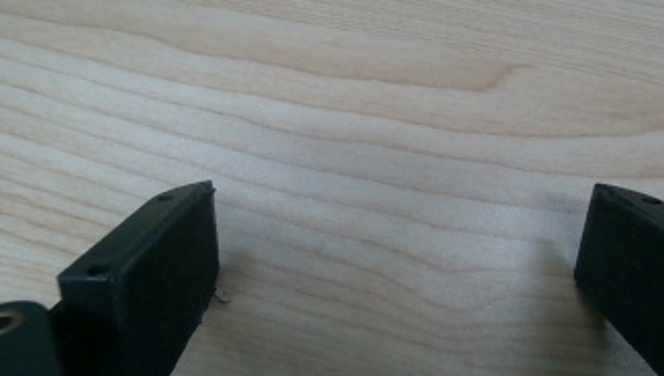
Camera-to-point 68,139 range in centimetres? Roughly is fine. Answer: 12
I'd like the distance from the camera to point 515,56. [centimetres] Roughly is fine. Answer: 13
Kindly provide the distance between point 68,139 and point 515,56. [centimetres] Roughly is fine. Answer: 13
